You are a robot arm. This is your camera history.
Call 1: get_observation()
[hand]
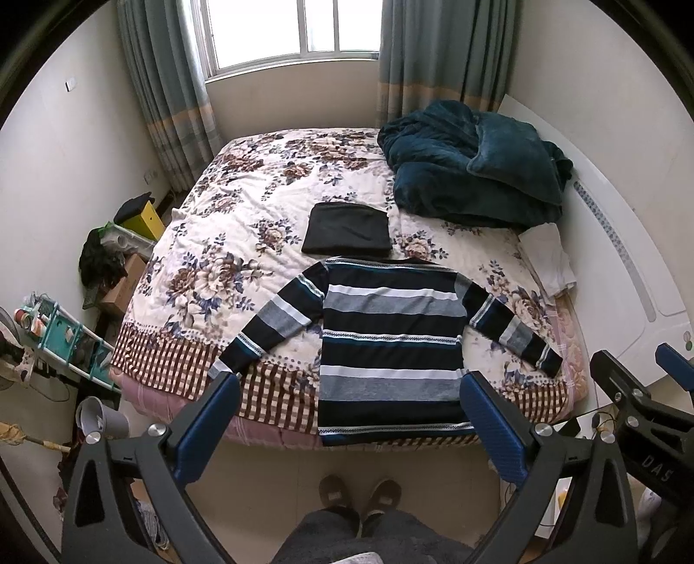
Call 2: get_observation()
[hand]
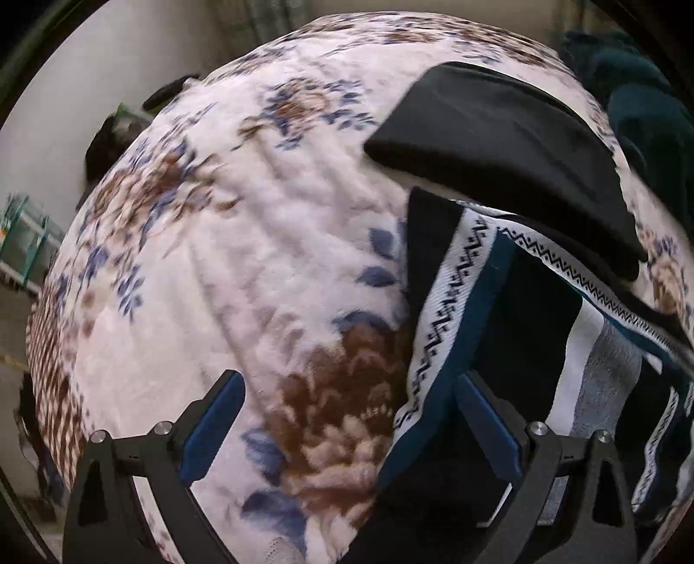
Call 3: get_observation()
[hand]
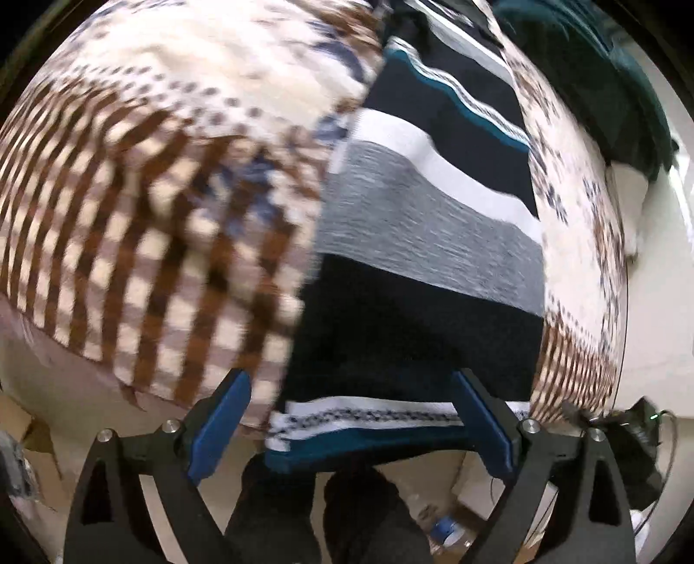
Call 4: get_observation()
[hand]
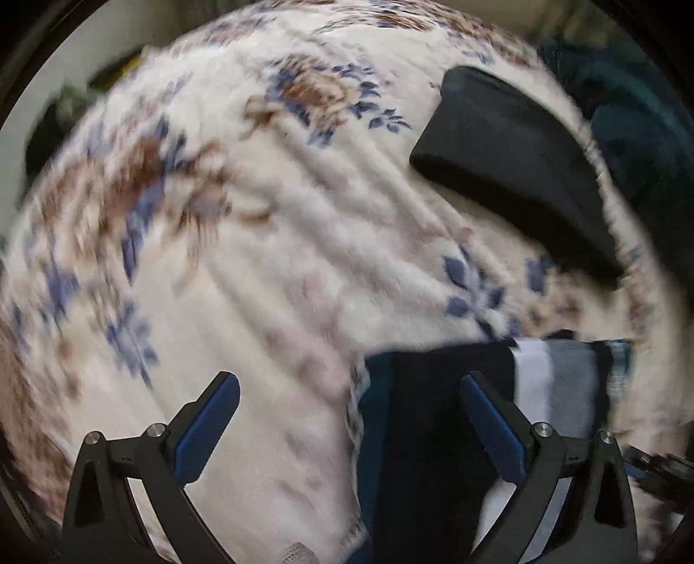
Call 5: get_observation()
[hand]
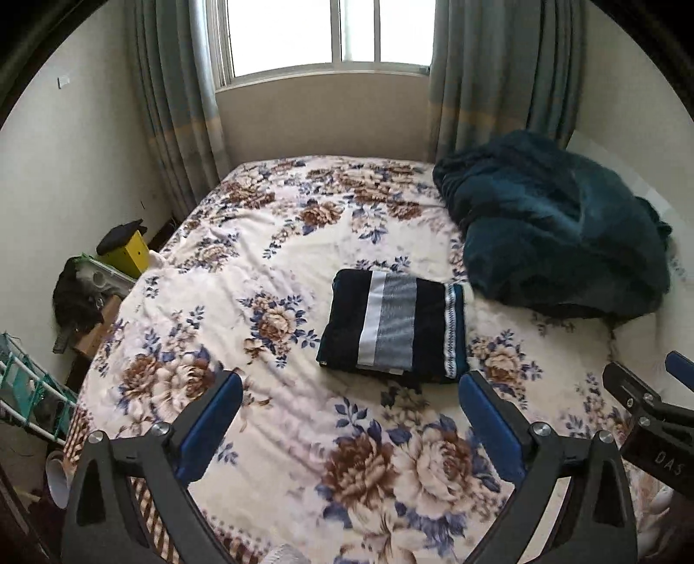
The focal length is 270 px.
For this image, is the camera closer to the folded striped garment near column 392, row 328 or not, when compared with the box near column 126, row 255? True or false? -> true
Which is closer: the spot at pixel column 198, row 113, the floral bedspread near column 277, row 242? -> the floral bedspread near column 277, row 242
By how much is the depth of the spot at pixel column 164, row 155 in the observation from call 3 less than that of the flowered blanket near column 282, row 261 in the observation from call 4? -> 6.8 cm
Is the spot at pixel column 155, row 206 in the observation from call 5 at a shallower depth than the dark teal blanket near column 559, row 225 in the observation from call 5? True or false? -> false
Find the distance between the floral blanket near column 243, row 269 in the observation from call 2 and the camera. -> 17.1 cm
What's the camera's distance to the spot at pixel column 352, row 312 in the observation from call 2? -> 15.4 cm
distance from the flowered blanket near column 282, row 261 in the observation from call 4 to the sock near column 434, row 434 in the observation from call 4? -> 14.4 cm
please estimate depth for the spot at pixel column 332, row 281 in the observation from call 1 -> 79.3 cm
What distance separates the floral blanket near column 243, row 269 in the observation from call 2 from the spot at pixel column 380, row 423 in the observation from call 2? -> 13.2 cm
